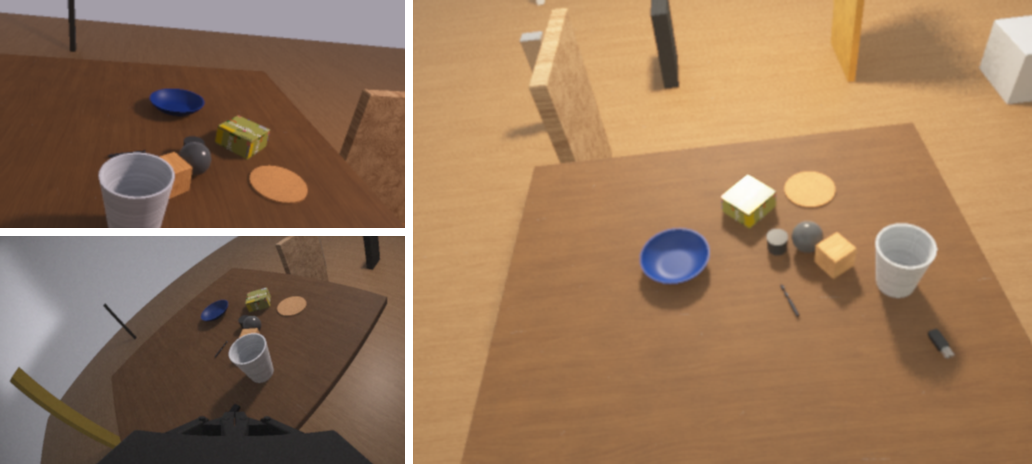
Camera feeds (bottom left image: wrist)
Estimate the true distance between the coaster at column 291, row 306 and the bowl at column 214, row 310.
About 0.338m.

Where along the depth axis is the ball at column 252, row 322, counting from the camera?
About 0.557m.

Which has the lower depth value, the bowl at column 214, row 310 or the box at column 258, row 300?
The box.

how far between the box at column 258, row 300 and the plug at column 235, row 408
About 0.381m.

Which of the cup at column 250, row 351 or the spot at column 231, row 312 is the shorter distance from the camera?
The cup at column 250, row 351.

